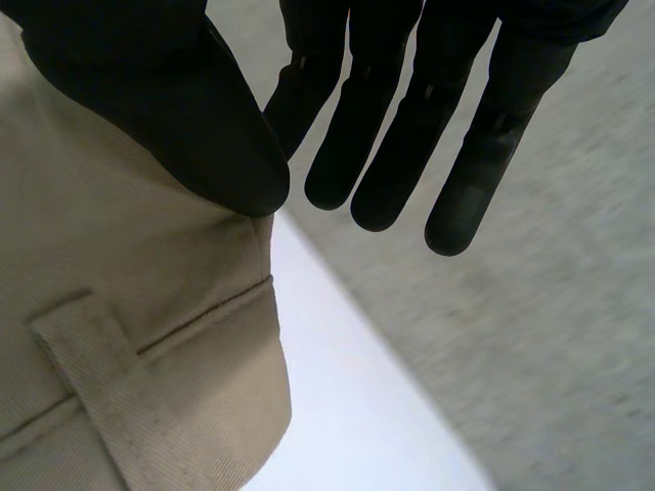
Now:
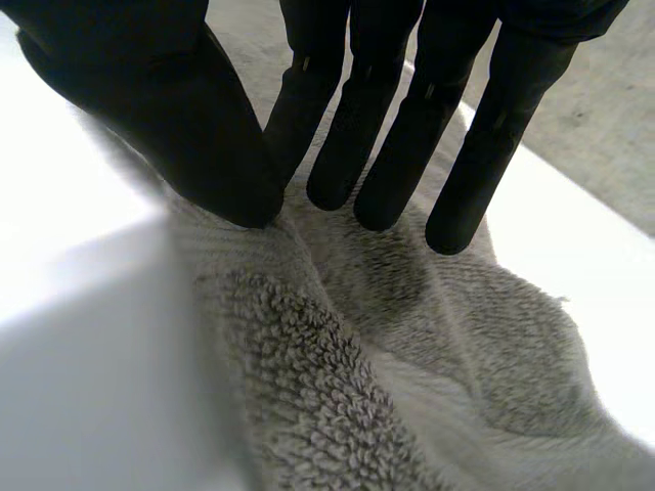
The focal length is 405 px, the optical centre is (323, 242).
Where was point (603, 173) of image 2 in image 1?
[362, 277]
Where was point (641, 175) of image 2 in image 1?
[392, 288]
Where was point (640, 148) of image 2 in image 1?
[395, 261]
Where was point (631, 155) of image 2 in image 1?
[387, 266]
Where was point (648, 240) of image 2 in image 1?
[384, 357]
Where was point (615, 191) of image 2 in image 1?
[369, 298]
